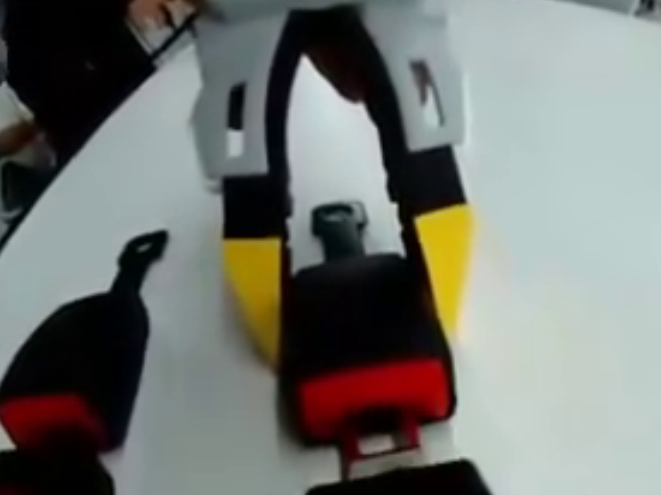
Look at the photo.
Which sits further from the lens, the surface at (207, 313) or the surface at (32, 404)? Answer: the surface at (207, 313)
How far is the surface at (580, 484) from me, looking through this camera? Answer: 0.123 metres
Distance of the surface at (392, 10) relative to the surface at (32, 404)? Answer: 0.182 metres
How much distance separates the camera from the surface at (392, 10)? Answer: 0.165 metres
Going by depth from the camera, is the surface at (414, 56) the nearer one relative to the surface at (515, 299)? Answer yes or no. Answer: yes
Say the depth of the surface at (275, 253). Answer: 0.171 metres
